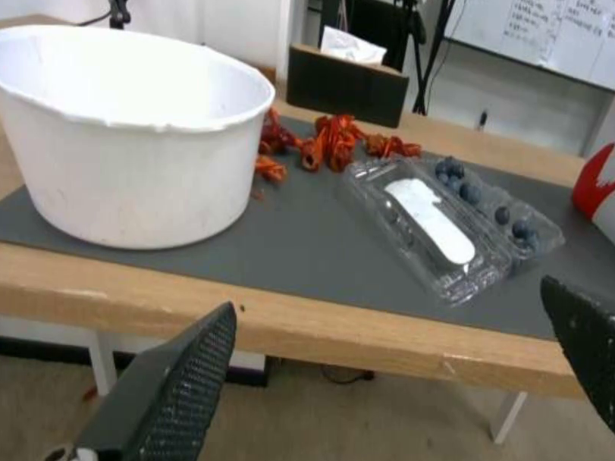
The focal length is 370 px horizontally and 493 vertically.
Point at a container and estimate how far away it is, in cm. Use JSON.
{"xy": [133, 130], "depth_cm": 24.4}
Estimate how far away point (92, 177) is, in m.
0.261
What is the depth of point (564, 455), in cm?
129.4
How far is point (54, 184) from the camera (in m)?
0.268
